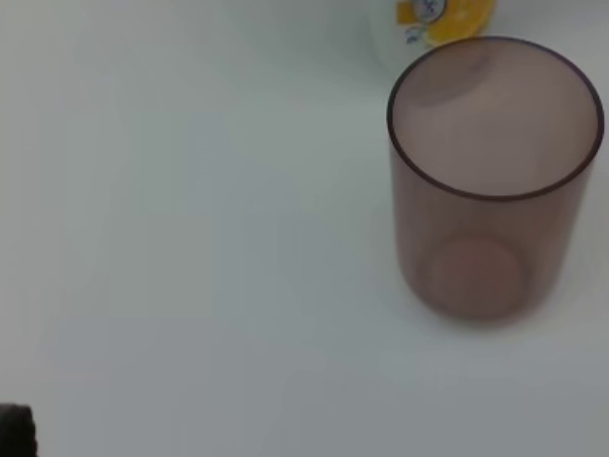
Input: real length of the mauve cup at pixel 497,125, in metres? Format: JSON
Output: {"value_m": 0.108}
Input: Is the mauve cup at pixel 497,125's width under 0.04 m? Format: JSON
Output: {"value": false}
